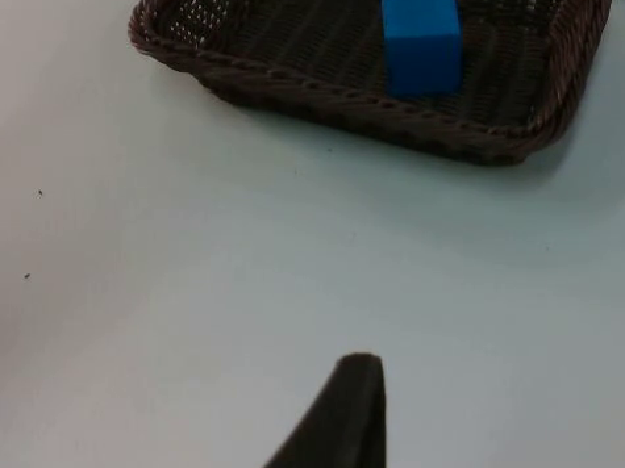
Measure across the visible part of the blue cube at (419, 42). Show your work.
True span ~ 4.9 cm
Endpoints: (384, 45), (460, 40)
Apparent span = sqrt((460 - 384)**2 + (45 - 40)**2) = 76 px
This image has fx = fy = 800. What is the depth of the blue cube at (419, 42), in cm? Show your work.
Distance from the camera = focal length * true span / apparent span = 800 * 4.9 / 76 = 51.6 cm
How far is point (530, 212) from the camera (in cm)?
49.2
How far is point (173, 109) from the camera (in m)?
0.55
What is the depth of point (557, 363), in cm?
42.3
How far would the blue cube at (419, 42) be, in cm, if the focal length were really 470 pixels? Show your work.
Distance from the camera = focal length * true span / apparent span = 470 * 4.9 / 76 = 30.3 cm
